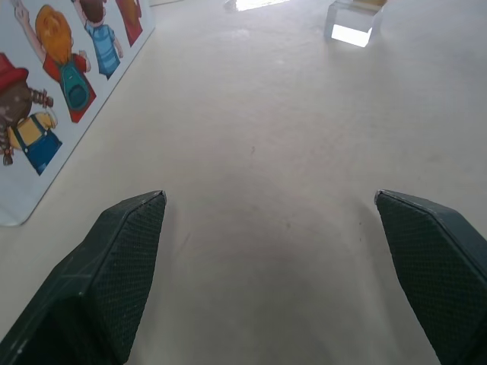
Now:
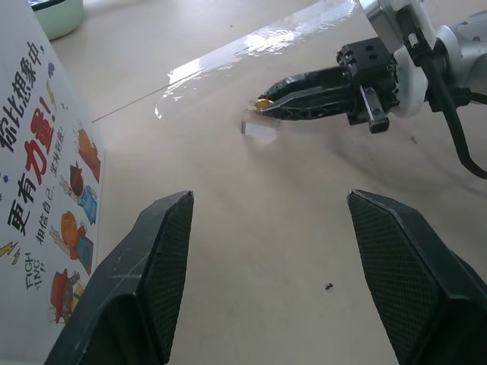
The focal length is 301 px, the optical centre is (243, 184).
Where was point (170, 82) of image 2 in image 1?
out of view
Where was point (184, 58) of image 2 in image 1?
out of view
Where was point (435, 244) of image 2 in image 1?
on the gripper
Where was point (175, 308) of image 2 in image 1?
on the gripper
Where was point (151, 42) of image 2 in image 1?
out of view
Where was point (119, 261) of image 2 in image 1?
on the gripper
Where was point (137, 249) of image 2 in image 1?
on the gripper
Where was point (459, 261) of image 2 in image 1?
on the gripper
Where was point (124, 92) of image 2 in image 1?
out of view
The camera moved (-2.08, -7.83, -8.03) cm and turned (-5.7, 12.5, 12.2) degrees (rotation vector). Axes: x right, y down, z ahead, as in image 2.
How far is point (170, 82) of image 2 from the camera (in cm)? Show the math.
In image 1: out of view, so can't triangulate
Depth ≈ 32.1 cm
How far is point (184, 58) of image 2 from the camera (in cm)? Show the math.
In image 1: out of view, so can't triangulate
Depth ≈ 34.6 cm
